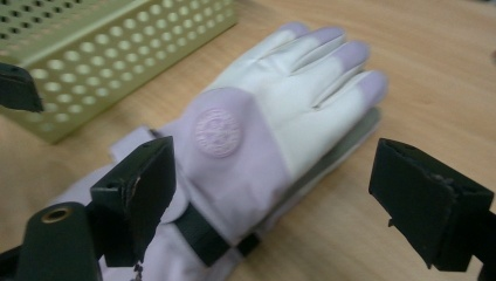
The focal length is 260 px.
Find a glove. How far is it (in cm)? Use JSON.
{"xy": [277, 120], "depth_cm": 15.7}
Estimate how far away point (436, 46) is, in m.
0.273
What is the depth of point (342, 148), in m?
0.194
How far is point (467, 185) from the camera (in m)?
0.061
